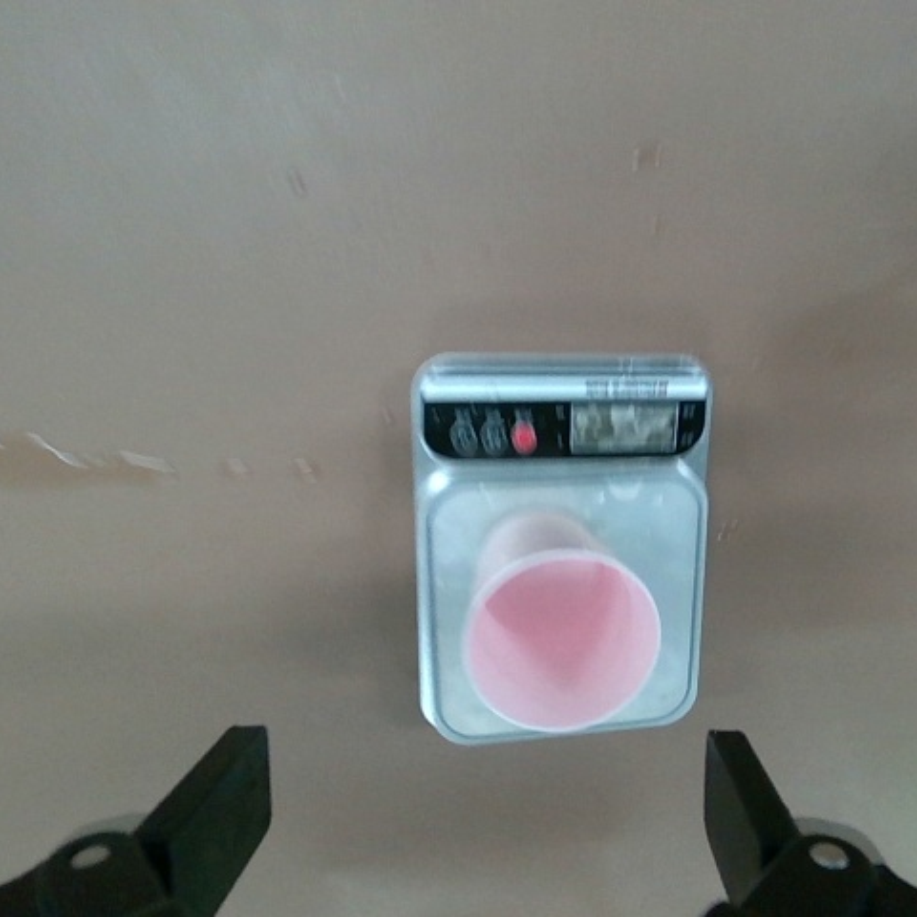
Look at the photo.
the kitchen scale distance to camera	360mm
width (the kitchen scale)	143mm
